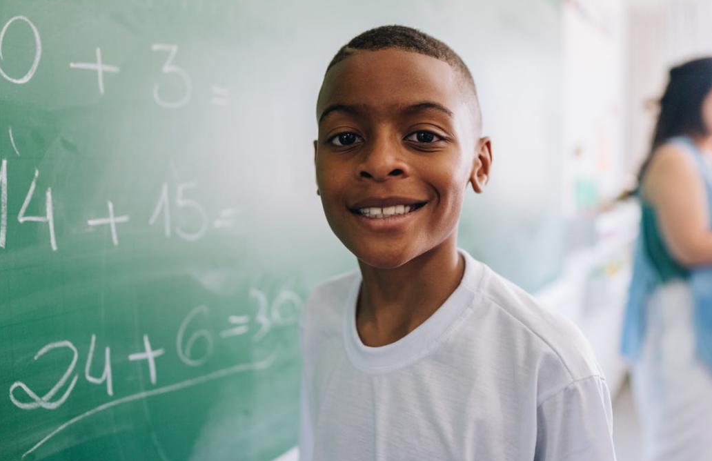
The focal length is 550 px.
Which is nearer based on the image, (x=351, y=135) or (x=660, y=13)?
(x=351, y=135)

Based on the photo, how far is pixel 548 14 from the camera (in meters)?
2.12

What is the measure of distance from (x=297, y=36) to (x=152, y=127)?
36 centimetres

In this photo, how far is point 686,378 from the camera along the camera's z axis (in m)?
1.47

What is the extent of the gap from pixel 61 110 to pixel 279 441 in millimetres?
690

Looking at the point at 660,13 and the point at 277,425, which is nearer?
the point at 277,425

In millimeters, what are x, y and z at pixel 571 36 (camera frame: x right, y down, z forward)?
(1006, -906, 2506)

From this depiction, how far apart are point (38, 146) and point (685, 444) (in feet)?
5.40

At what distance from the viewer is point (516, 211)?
191 centimetres

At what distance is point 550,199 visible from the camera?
2.22 metres

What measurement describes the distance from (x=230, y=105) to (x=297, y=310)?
418 millimetres

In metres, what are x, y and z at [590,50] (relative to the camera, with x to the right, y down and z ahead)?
(1.24, -0.96, 2.85)

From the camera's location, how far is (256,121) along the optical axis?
0.96 metres

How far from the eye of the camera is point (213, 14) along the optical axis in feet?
2.91

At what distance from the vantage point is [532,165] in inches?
79.5

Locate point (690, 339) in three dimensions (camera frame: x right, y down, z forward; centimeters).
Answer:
(92, 30, 149)

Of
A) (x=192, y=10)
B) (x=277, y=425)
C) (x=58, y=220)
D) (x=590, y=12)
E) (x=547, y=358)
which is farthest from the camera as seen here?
(x=590, y=12)

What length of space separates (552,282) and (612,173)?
58.2 inches

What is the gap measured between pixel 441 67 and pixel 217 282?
1.73 feet

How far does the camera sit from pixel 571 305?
243 cm

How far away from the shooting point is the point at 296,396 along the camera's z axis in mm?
1101

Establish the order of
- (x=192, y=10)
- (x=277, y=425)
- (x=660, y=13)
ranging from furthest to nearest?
(x=660, y=13) → (x=277, y=425) → (x=192, y=10)

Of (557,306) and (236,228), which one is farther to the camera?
(557,306)
